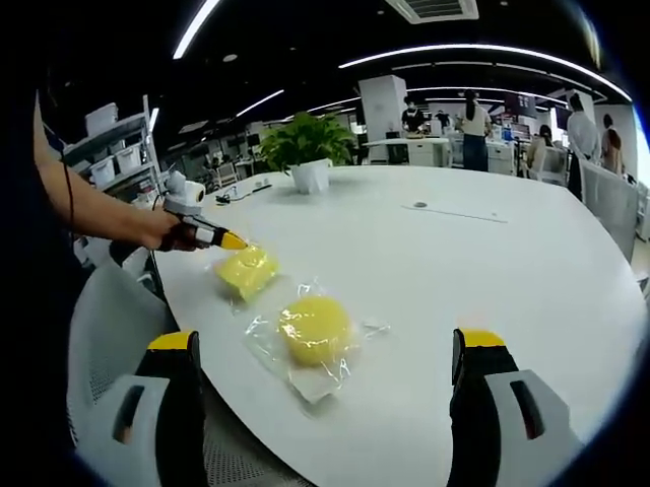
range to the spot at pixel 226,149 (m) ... 5.34
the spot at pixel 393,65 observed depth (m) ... 3.31
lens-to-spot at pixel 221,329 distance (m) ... 0.27
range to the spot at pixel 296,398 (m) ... 0.17
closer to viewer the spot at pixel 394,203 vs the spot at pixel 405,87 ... spot at pixel 394,203
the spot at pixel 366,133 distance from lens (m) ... 4.65
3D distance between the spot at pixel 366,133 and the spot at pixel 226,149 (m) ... 3.89
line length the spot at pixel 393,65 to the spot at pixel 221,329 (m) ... 5.20
